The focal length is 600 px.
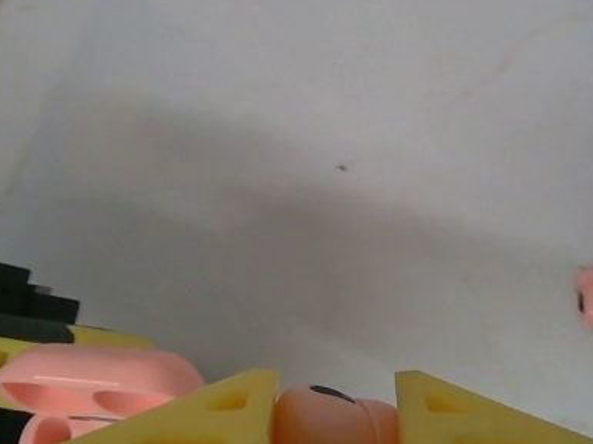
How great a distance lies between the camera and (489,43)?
0.269 m

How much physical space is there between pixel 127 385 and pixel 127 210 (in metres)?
0.247

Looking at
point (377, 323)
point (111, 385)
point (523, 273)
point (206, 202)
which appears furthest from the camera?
point (206, 202)

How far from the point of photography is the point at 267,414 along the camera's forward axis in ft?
0.253

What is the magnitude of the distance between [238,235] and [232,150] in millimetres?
53

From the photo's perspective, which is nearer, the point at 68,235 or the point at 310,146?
the point at 310,146

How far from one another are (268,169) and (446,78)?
10.5 centimetres

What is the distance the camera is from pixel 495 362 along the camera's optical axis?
226 mm

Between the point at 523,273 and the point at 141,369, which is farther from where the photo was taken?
the point at 523,273

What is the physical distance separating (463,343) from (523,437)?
0.560 feet

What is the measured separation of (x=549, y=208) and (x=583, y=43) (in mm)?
74

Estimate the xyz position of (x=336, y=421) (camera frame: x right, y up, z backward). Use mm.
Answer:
(6, -27, -84)

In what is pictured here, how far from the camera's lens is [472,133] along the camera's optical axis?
0.260 meters

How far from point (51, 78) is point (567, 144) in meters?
0.416

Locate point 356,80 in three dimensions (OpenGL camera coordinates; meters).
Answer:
(0.031, 0.074, -0.308)

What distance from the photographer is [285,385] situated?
276 millimetres

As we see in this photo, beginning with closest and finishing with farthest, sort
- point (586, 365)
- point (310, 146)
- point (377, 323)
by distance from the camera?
point (586, 365) → point (377, 323) → point (310, 146)

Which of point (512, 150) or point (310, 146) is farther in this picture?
point (310, 146)

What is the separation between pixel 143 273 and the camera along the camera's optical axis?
1.164 ft

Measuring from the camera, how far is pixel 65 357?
15.6 cm

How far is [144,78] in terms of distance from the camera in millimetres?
419

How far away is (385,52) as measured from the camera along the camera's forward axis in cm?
30.3

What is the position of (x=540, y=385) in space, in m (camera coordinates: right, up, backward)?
(0.087, -0.058, -0.214)
